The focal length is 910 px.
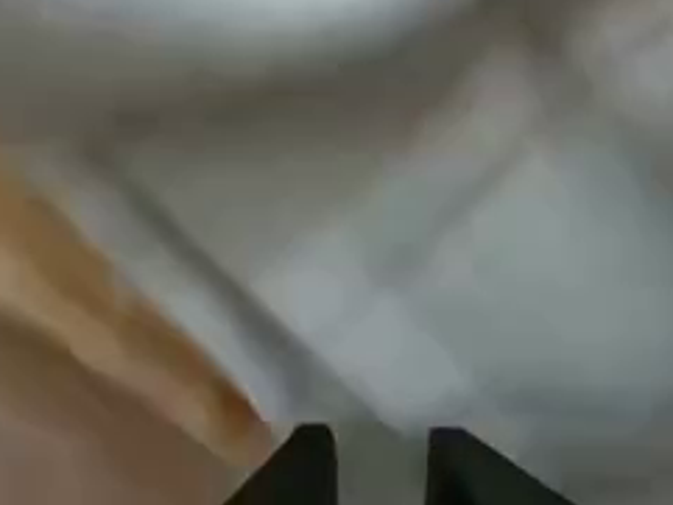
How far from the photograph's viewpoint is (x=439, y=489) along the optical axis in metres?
0.092

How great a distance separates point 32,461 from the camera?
131 millimetres

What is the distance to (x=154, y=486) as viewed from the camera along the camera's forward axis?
0.139 meters

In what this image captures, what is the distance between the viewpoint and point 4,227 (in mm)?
137

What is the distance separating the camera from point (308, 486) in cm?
8.6

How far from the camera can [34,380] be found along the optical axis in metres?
0.133

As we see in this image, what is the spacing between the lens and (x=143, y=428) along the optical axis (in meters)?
0.139
